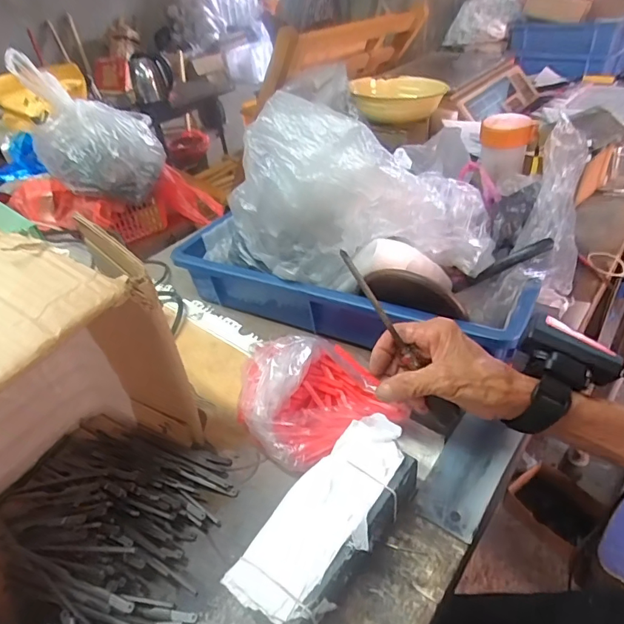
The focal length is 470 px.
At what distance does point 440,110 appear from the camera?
3.132 ft

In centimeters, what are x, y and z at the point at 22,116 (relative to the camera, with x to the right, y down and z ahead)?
(-63.0, -42.4, 102.3)

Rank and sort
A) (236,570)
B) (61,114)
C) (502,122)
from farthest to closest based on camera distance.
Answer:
(61,114)
(502,122)
(236,570)

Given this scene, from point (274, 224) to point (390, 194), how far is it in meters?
0.148

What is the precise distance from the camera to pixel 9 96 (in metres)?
0.996

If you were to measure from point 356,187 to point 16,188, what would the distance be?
2.463 feet

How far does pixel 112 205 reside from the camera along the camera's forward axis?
0.898m

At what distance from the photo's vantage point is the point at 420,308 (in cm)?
44.8

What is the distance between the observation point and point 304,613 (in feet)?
0.944

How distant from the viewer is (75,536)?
0.352 meters

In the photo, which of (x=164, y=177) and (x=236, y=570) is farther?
(x=164, y=177)

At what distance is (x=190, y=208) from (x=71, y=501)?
0.739 meters

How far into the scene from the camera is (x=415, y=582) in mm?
335

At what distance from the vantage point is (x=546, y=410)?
34.5 cm

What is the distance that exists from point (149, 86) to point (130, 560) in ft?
6.427

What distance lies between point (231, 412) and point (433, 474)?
0.209 m

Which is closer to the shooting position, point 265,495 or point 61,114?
point 265,495

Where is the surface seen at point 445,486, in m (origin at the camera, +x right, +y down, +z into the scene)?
(0.111, 0.144, 0.383)

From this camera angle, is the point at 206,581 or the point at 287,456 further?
the point at 287,456

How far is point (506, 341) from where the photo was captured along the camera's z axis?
16.02 inches

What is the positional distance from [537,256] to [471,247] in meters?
0.072

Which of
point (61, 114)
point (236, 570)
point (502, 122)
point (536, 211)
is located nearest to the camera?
point (236, 570)

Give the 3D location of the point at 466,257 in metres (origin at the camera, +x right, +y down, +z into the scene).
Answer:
(0.165, -0.058, 0.496)
